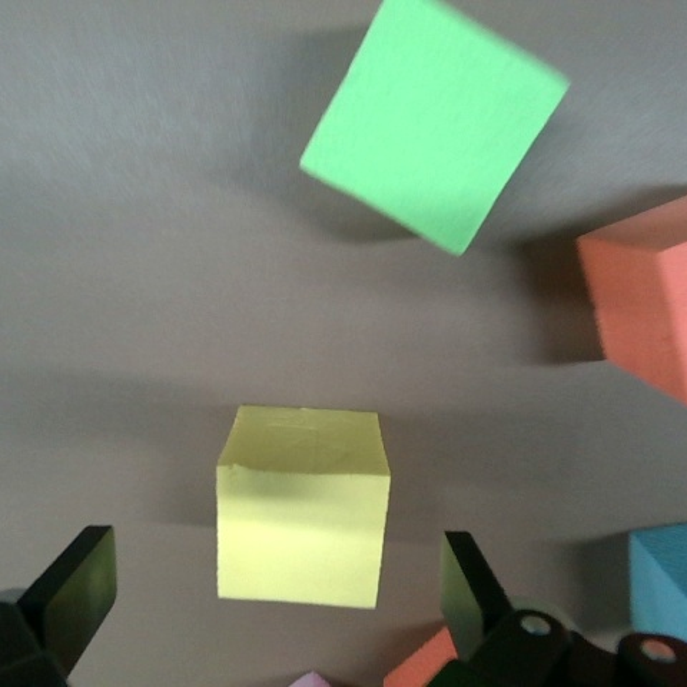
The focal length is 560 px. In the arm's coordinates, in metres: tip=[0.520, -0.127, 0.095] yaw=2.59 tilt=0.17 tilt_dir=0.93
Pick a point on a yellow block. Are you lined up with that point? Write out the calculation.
Yellow block: at (305, 504)
Spot straight below the gripper: (287, 489)
Error right in the image ≈ 0.006 m
Error up in the image ≈ -0.007 m
Image right, in the arm's axes = (cos(yaw), sin(yaw)) = (cos(2.59), sin(2.59)) = (-0.852, 0.524)
Image up, in the arm's axes = (-sin(yaw), cos(yaw)) = (-0.524, -0.852)
Move = error right · image right + error up · image up = 0.006 · (-0.852, 0.524) + (-0.007) · (-0.524, -0.852) = (-0.001, 0.009) m
Target = tip + move = (0.520, -0.127) + (-0.001, 0.009) = (0.519, -0.118) m
Distance to move = √((-0.001)² + 0.009²) = 0.009 m
Lined up (within 0.02 m)? 0.009 < 0.02, so yes
